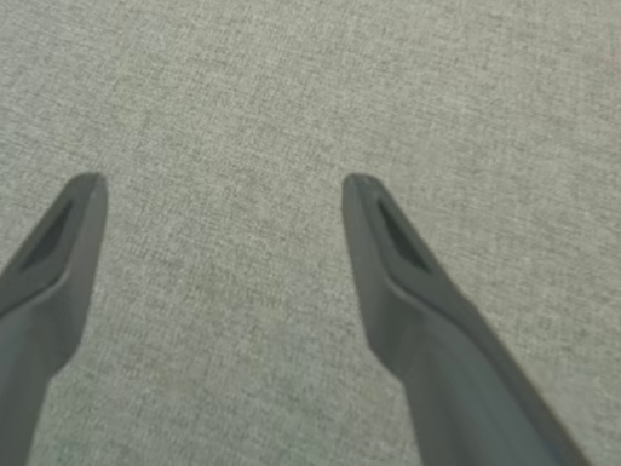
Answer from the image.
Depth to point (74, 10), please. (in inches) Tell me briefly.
The scene depth at point (74, 10) is 6.5 inches.
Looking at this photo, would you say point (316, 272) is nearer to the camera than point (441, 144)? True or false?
True
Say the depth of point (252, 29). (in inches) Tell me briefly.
Along the camera's viewing axis, point (252, 29) is 6.8 inches out.
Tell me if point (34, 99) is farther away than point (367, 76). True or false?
False
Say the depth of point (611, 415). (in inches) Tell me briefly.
The picture puts point (611, 415) at a depth of 5.7 inches.
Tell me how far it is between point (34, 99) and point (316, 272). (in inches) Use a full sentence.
Taking depth into account, point (34, 99) and point (316, 272) are 3.5 inches apart.
